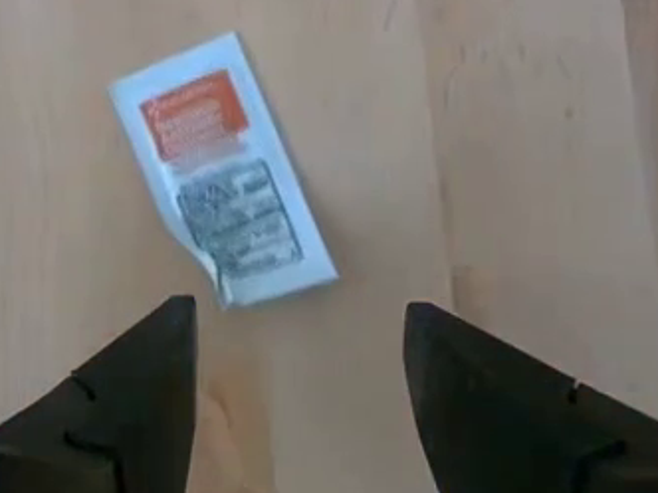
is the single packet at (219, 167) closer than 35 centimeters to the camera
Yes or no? Yes.
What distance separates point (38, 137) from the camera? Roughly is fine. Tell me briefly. That's 14 centimeters.
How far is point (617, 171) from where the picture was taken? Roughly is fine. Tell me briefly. 15 centimeters.
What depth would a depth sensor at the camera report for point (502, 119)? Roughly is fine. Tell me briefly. Its depth is about 15 centimeters.
